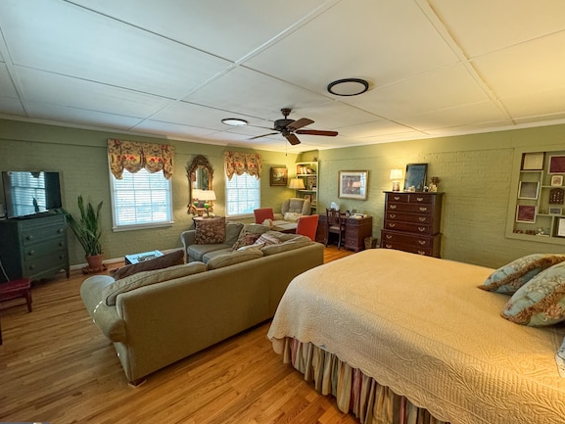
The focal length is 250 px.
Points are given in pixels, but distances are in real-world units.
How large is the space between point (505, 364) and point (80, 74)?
11.5 ft

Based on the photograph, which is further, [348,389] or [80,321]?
[80,321]

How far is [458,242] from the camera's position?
4342 mm

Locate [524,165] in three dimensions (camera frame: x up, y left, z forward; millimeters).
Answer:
(718, -3766, 3659)

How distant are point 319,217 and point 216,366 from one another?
436 cm

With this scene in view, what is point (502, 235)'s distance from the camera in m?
3.87

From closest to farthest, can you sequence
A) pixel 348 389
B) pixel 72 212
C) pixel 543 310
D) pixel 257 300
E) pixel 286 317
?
1. pixel 543 310
2. pixel 348 389
3. pixel 286 317
4. pixel 257 300
5. pixel 72 212

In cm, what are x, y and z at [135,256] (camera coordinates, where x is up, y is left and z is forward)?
(-65, 217, 376)

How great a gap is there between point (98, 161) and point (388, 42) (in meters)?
4.88

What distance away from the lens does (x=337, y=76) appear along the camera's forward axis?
2073 millimetres

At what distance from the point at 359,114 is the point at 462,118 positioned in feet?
4.86

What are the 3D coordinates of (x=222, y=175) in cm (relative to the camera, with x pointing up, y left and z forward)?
(87, 141, 595)

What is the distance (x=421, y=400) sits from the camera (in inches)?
48.5

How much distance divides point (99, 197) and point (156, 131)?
5.04 ft

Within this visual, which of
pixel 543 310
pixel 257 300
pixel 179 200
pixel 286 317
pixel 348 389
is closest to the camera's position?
pixel 543 310

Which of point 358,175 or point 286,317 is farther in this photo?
point 358,175

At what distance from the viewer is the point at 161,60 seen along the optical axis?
1.90 meters

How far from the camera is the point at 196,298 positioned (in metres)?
2.10

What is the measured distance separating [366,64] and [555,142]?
3609 millimetres

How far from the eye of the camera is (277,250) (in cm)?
277

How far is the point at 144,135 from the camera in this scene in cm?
483

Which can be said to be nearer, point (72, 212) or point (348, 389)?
point (348, 389)

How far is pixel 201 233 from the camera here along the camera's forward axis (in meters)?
4.15
